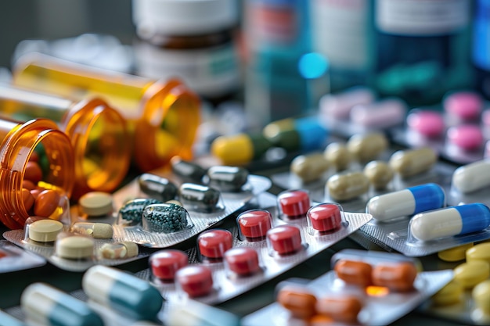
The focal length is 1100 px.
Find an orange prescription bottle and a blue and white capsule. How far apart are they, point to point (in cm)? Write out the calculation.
Orange prescription bottle: pixel (132, 99), depth ≈ 35.3 cm
Blue and white capsule: pixel (122, 292), depth ≈ 25.5 cm
Difference in the image plane ≈ 5.1 cm
Depth difference = 35.3 − 25.5 = 9.8 cm
Straight-line distance = √(difference in the image plane² + depth difference²) = √(5.1² + 9.8²) = 11.0 cm
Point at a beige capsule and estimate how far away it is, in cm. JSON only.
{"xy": [412, 161], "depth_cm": 32.6}
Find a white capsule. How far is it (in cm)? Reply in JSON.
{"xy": [406, 202], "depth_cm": 29.5}
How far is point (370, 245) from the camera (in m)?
0.287
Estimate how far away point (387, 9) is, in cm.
38.0
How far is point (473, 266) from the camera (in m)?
0.268
